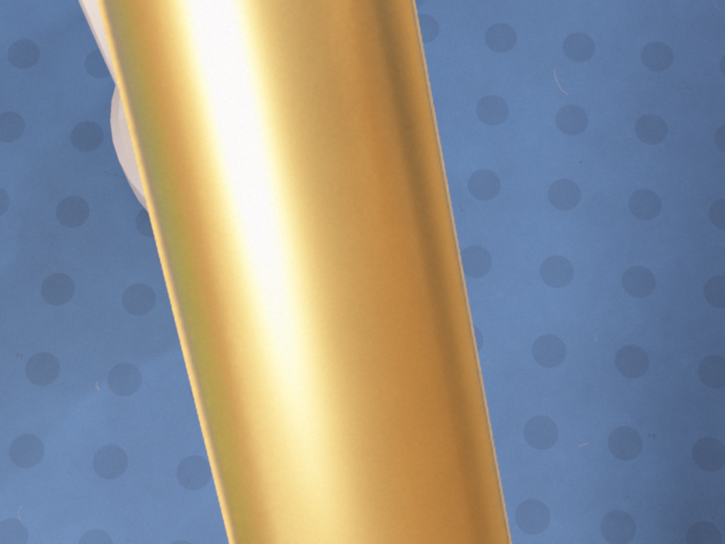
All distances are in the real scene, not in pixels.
Measured point to point, the spot at x=381, y=152 and the spot at x=719, y=381 are 38.9 centimeters apart.
Relative to the camera, the spot at x=206, y=470 sits at a depth of 63.7 centimeters.
The camera is separated from the spot at x=381, y=152 by 29.4 centimeters.
Looking through the camera, the spot at x=719, y=381 is about 64.8 centimeters away.
The spot at x=301, y=381 has a depth from the camera of 30.1 centimeters.
The spot at x=139, y=196 and the spot at x=127, y=171 sit about 1.6 centimeters from each other.
The direct distance between the spot at x=301, y=381 and the spot at x=120, y=106 works out to 36.6 centimeters.
